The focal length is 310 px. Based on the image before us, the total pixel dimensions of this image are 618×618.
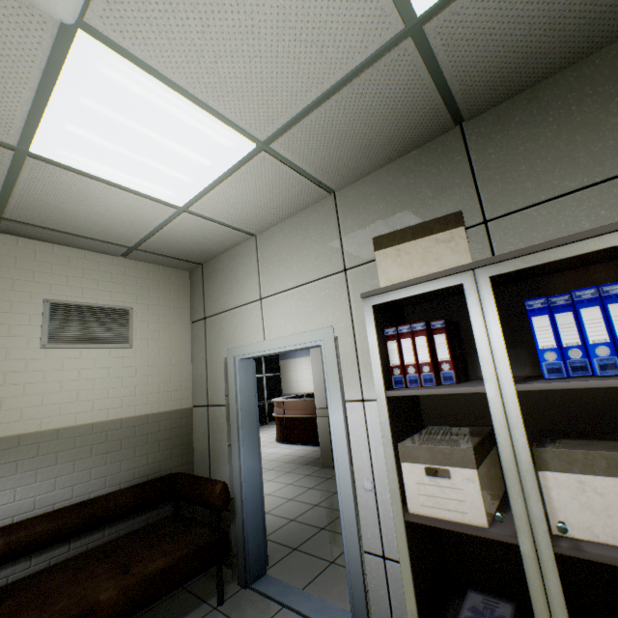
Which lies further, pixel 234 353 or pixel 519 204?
pixel 234 353

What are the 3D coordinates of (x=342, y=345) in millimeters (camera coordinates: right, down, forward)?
(259, 282, 2404)

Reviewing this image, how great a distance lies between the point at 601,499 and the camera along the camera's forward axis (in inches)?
42.3

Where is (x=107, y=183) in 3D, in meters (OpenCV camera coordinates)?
(-1.43, -0.89, 2.20)

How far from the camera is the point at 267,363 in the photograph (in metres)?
13.6

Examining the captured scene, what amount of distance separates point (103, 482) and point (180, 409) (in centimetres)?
92

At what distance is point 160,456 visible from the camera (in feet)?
10.7

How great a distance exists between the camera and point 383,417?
1495 mm

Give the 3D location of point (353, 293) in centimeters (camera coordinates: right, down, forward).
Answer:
(35, -12, 238)

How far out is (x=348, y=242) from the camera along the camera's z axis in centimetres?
246

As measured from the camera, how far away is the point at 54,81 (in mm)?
1465

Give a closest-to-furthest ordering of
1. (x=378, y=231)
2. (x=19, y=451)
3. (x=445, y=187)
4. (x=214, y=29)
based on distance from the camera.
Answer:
(x=214, y=29) < (x=445, y=187) < (x=378, y=231) < (x=19, y=451)

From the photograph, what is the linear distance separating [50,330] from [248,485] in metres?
2.32

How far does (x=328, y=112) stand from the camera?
1.79 meters

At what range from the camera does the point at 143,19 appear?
4.09ft

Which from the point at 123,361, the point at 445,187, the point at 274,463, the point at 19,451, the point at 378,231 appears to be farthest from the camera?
the point at 274,463

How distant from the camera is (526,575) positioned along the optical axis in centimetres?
110

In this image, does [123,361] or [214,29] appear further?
[123,361]

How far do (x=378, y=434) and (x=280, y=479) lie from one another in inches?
172

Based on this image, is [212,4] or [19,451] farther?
[19,451]

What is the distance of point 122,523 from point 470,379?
3.32 meters

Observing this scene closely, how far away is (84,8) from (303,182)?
1471 millimetres

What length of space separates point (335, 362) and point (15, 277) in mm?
2851
